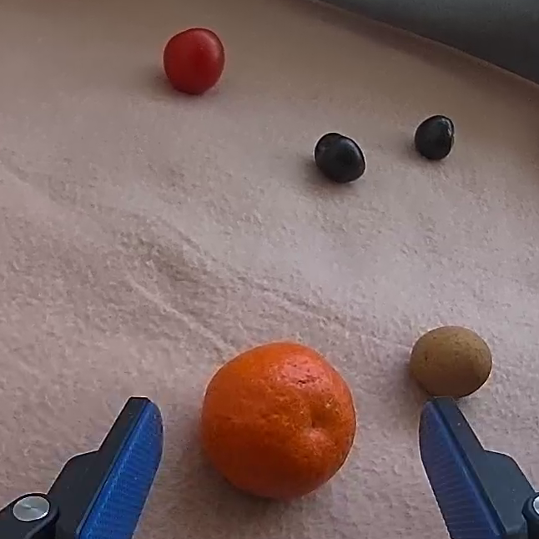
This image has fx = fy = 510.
If the items were listed from top to bottom as they appear in the image, would the red cherry tomato at [192, 55] come after the tangerine at [275, 417]?

No

Seen from in front of a backlit sign showing this photo, does the tangerine at [275, 417] appear to the right or left of the red cherry tomato at [192, 55]?

Right

Suppose the tangerine at [275, 417] is moved to where the red cherry tomato at [192, 55] now sits. Which way does it go in the image, right or left?

Left

Which is nearer to bumping into the top border of the picture: the tangerine at [275, 417] or the red cherry tomato at [192, 55]?

The red cherry tomato

